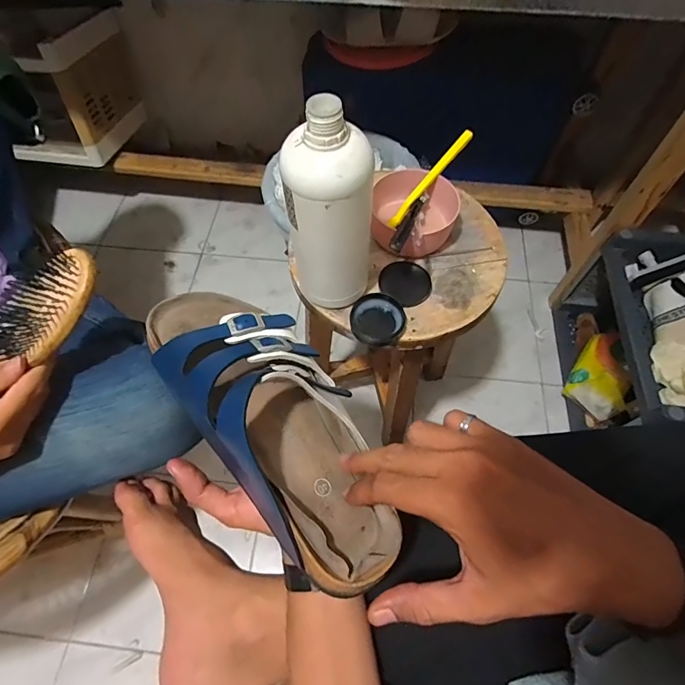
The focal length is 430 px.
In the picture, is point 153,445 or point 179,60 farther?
point 179,60

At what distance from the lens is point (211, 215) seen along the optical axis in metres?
1.267

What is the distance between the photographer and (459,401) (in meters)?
0.975

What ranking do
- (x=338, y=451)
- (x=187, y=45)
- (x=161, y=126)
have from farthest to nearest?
(x=161, y=126) → (x=187, y=45) → (x=338, y=451)

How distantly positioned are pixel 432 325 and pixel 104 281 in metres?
1.025

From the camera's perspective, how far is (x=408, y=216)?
0.519m

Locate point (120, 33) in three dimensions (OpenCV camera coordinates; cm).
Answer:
(-55.7, -77.6, 106.8)

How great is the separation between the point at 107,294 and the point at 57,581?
702mm

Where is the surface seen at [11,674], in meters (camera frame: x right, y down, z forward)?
(-0.573, 0.574, 0.736)

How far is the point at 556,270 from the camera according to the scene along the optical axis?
1.132m

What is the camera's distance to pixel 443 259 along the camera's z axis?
54.9 centimetres

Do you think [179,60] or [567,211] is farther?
[179,60]

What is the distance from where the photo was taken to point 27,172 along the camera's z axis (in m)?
1.168

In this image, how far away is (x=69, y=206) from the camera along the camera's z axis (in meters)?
1.286

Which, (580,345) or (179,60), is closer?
(580,345)

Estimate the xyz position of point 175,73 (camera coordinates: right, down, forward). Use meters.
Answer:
(-0.472, -0.762, 1.204)

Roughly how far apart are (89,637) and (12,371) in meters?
0.683

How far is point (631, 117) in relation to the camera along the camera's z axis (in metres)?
1.027

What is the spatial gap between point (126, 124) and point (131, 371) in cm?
105.0

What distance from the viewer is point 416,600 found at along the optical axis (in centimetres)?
24.2

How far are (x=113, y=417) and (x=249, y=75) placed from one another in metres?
1.157

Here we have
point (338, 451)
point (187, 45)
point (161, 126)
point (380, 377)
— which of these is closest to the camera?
point (338, 451)

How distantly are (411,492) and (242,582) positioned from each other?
211 mm
